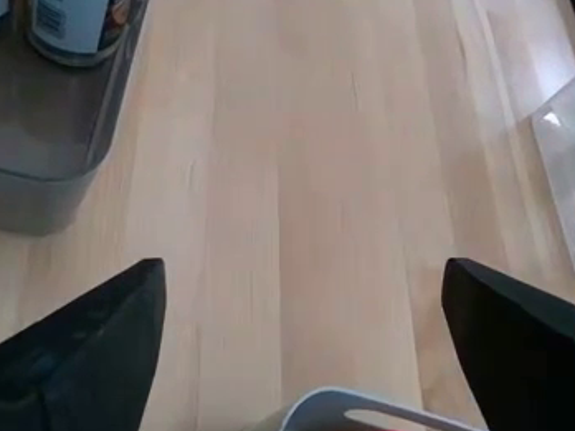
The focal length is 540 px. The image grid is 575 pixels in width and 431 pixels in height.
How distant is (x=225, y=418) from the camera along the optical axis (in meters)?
0.282

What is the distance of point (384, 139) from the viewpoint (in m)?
0.415

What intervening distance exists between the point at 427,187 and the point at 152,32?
9.09 inches

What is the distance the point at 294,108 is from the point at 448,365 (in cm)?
20.4

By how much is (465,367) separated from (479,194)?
0.353m

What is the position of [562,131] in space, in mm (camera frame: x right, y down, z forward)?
(241, -75, 483)

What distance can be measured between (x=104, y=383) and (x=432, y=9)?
52.4cm

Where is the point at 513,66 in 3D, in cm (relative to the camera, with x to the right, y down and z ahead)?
(22.1, -14.7, 53.5)

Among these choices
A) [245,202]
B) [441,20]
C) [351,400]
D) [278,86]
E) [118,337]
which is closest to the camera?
[118,337]

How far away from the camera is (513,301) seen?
0.289ft

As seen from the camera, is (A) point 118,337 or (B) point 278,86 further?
(B) point 278,86

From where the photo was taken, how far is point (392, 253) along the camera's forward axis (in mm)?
374

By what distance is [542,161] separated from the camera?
489mm

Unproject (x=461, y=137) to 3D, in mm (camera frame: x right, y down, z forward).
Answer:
(145, -65, 455)

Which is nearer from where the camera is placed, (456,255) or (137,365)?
(137,365)

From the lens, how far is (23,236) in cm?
27.3

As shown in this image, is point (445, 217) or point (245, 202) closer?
point (245, 202)

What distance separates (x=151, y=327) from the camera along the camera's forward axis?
9.3cm

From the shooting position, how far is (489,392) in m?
0.096

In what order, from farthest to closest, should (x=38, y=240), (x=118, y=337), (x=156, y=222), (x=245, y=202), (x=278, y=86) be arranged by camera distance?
(x=278, y=86), (x=245, y=202), (x=156, y=222), (x=38, y=240), (x=118, y=337)

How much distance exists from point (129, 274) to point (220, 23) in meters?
0.337

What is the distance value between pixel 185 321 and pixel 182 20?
0.714 ft

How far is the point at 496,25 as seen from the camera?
555 mm
